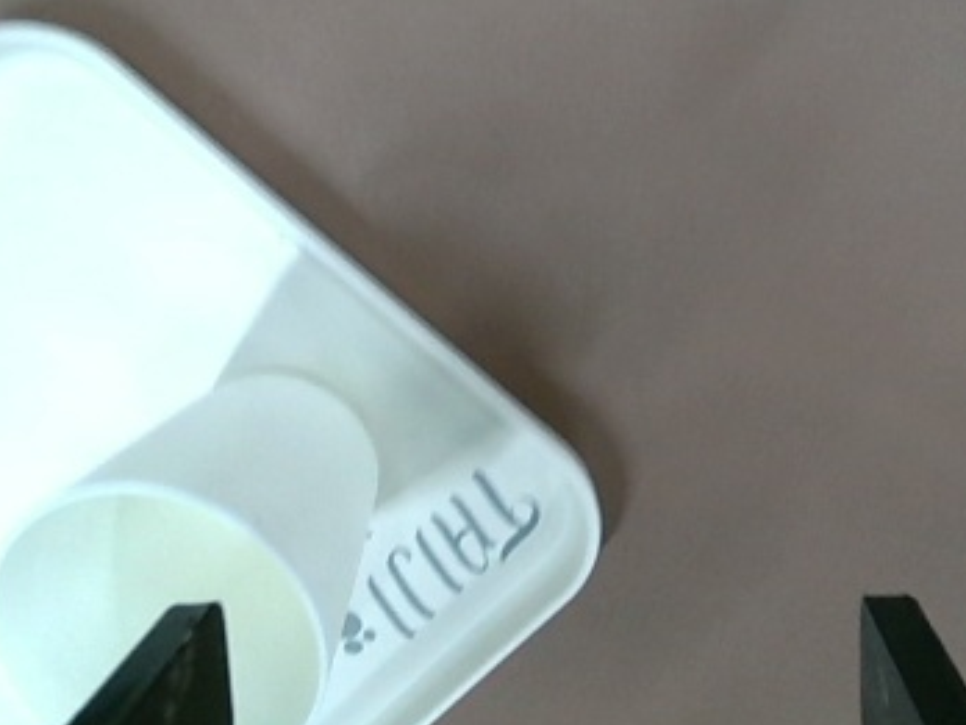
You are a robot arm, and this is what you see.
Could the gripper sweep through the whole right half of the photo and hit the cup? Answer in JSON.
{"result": "no"}
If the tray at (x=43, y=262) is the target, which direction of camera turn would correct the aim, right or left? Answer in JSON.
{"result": "left"}
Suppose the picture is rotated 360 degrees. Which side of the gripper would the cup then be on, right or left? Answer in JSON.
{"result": "left"}
